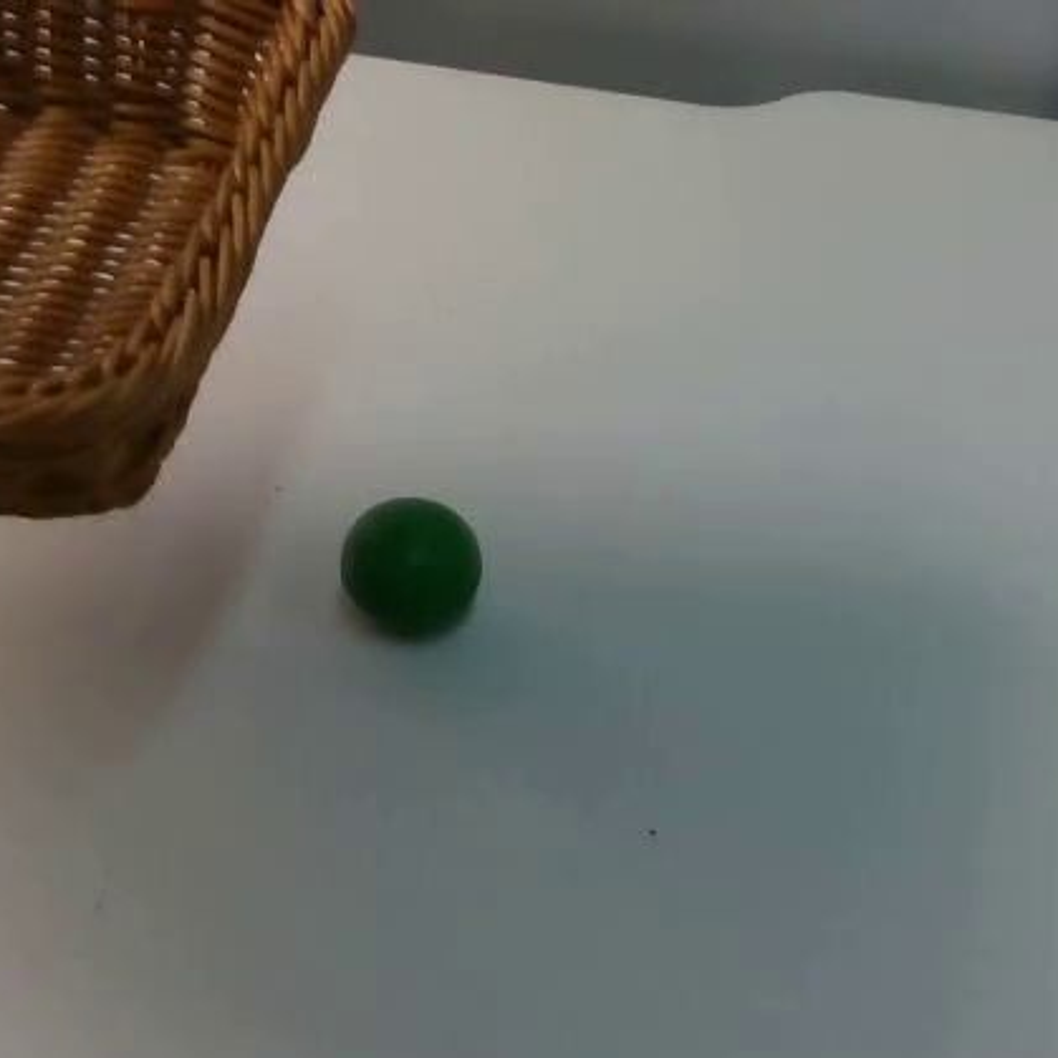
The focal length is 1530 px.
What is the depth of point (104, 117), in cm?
50.0
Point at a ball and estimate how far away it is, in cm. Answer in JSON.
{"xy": [412, 564], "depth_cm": 47.9}
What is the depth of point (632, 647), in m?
0.51
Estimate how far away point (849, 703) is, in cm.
49.8
